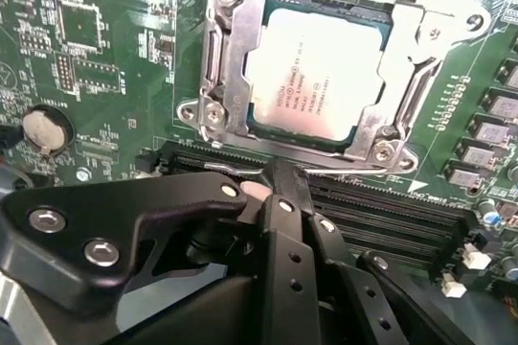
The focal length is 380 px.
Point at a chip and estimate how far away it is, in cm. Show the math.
Pixel: (313, 91)
Endpoints: (247, 61), (380, 88)
Apparent size = √((380 − 247)² + (88 − 61)²) = 136 px
Physical size ≈ 4.9 cm
Depth = focal length × physical size ÷ apparent size = 380 × 4.9 ÷ 136 = 13.7 cm
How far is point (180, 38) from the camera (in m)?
0.144
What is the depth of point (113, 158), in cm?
18.4
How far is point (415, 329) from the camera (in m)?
0.101
